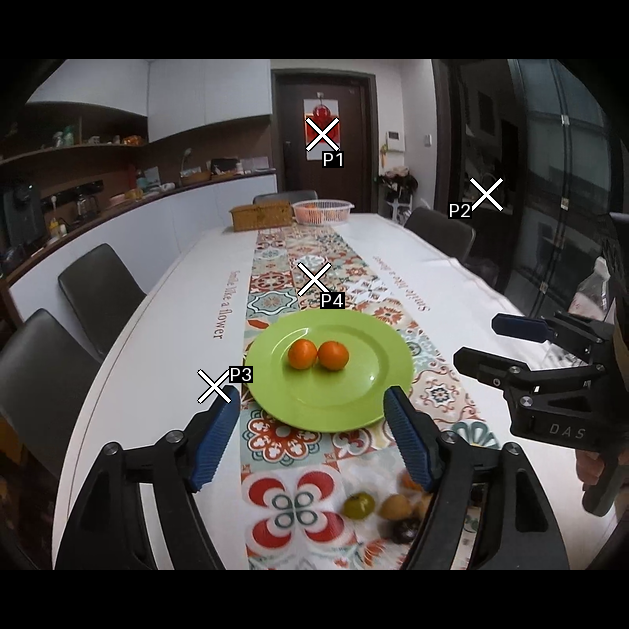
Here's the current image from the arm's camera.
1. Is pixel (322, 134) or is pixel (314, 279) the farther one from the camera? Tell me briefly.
Pixel (322, 134), I'd say.
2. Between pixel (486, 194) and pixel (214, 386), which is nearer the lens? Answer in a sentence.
Pixel (214, 386) is closer to the camera.
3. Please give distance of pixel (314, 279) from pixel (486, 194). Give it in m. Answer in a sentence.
It's about 2.893 m.
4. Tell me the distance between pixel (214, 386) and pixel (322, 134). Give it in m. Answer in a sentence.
The distance is about 2.415 m.
